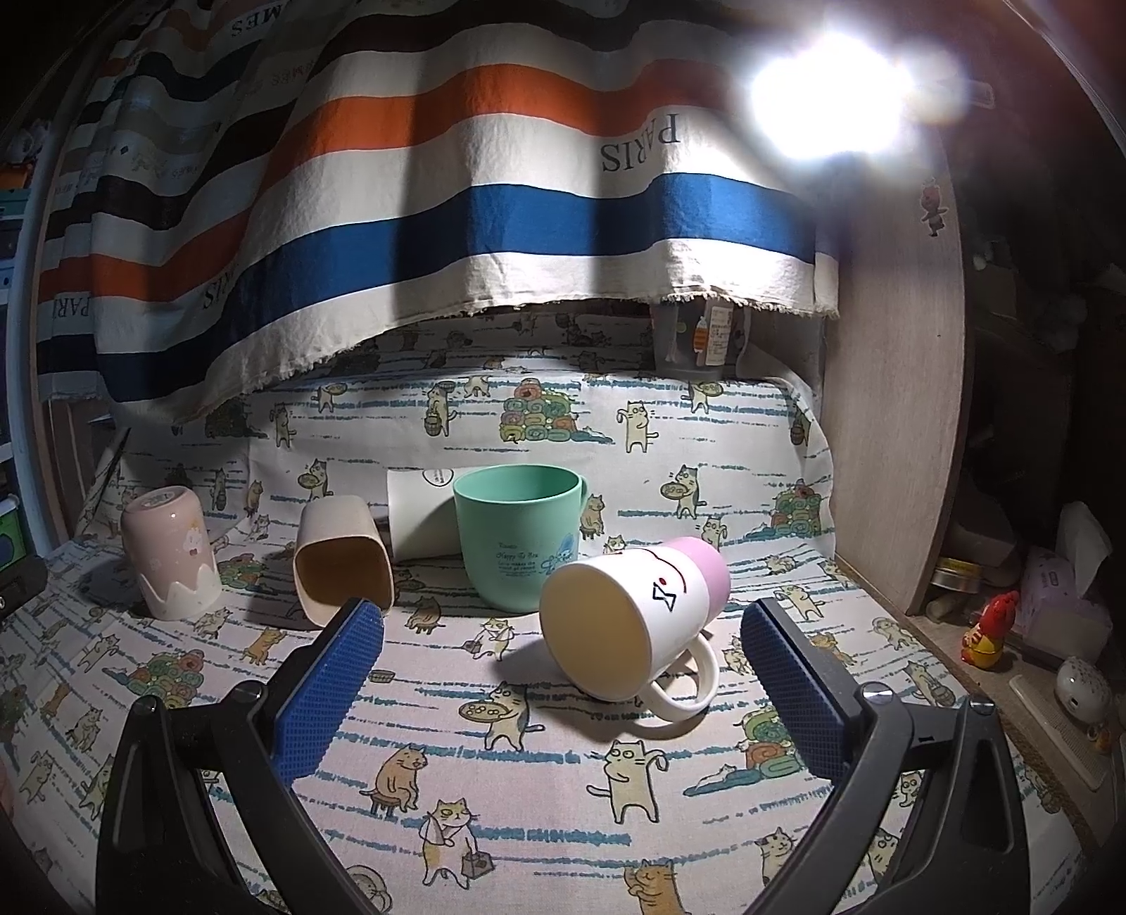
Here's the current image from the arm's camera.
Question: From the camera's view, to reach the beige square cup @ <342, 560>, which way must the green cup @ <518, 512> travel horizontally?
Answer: Left.

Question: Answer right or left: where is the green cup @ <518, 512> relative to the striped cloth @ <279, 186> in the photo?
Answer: Right.

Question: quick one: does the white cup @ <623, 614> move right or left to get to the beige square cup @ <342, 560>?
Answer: Left.

